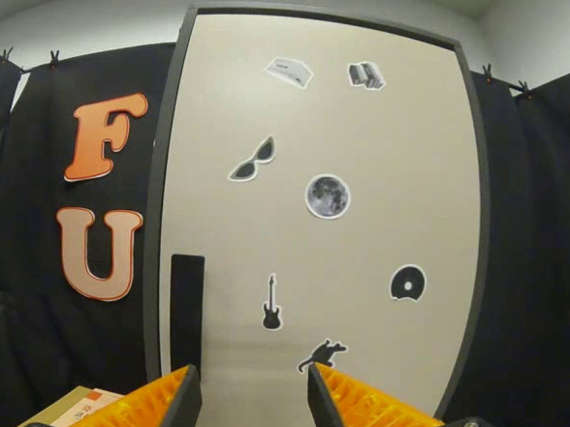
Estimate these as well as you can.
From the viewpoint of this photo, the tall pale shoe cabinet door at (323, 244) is 29 centimetres away.
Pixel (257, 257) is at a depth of 29 centimetres.
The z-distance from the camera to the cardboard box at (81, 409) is 39 centimetres.
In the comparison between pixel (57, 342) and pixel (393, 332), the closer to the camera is pixel (393, 332).
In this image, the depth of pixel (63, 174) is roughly 74 centimetres.
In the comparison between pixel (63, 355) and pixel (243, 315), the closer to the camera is pixel (243, 315).
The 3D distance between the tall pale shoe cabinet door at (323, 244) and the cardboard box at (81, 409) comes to 57 centimetres.
